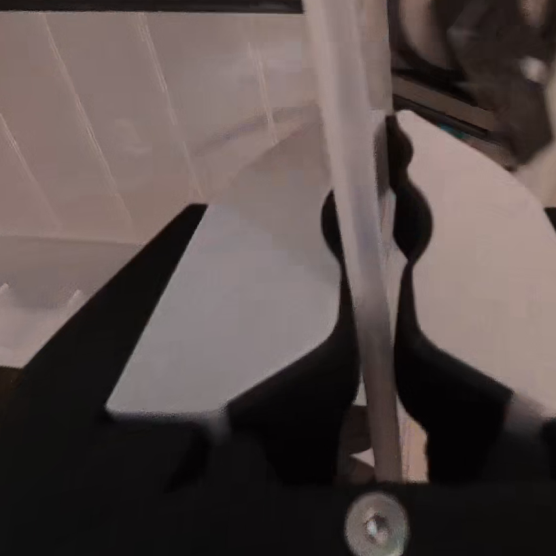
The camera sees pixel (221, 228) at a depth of 9.5 cm.
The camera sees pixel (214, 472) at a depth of 6.7 cm.
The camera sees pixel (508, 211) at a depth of 8.8 cm.
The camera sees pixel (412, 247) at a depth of 9.9 cm.
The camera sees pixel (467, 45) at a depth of 26.3 cm.
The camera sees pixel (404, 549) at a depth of 5.5 cm.
